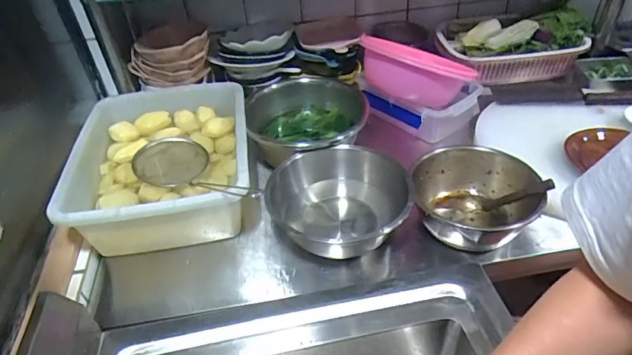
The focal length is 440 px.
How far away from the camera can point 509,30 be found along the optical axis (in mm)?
1087

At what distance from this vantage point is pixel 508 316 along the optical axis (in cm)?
59.6

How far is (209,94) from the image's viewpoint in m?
0.893

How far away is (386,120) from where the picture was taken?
0.977 meters

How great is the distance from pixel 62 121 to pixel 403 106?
0.807 m

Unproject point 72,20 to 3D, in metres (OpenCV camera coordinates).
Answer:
(-0.530, -0.342, 0.948)

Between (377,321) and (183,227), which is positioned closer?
(377,321)

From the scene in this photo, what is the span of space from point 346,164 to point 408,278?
0.796ft

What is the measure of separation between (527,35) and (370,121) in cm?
47.5

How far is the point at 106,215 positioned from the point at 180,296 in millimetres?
175

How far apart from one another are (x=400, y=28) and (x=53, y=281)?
1053 mm

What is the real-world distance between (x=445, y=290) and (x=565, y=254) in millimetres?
219

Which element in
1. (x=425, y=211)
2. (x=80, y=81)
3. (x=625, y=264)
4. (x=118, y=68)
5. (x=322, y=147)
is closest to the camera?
(x=625, y=264)

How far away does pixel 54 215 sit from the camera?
624 millimetres

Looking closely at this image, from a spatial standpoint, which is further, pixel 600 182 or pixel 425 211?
pixel 425 211

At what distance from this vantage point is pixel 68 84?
1.022 metres

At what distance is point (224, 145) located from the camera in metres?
0.850

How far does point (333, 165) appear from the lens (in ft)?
2.627

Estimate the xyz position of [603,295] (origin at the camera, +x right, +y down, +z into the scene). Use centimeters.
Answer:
(23.1, 9.5, 35.0)

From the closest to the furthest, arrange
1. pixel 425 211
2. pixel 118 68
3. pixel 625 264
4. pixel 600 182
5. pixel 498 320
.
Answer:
pixel 625 264, pixel 600 182, pixel 498 320, pixel 425 211, pixel 118 68

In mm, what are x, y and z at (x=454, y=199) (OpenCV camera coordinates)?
(255, 41, 798)

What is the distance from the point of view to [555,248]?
2.273ft

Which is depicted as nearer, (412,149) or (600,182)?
(600,182)
